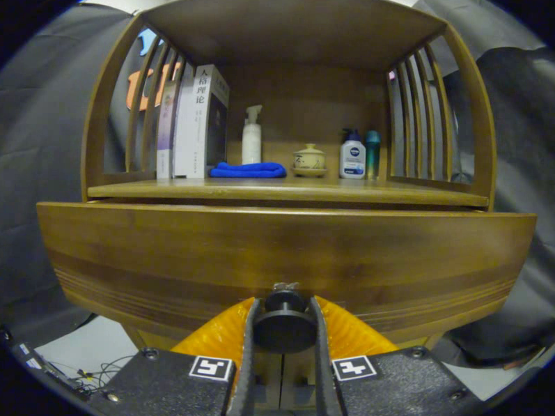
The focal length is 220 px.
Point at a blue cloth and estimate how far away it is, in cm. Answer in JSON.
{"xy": [264, 170], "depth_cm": 40.5}
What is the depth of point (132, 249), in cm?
13.0
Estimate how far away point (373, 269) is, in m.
0.136
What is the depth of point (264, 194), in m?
0.203
